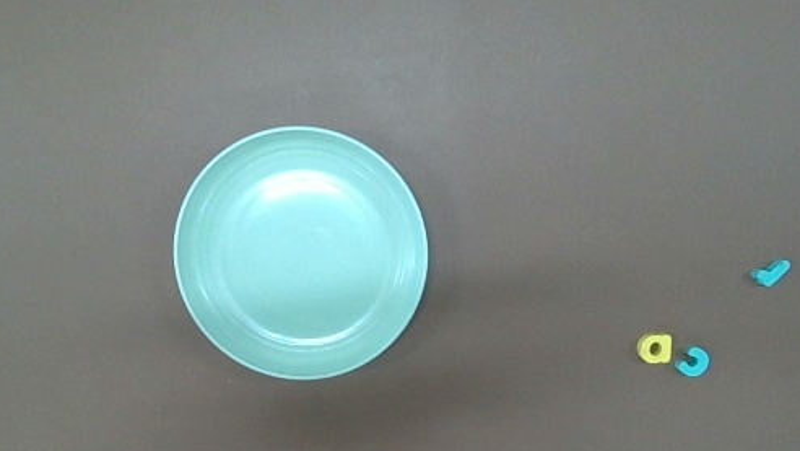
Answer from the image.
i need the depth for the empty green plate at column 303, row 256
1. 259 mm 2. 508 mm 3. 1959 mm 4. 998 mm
2
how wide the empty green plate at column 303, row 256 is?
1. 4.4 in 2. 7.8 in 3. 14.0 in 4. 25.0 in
2
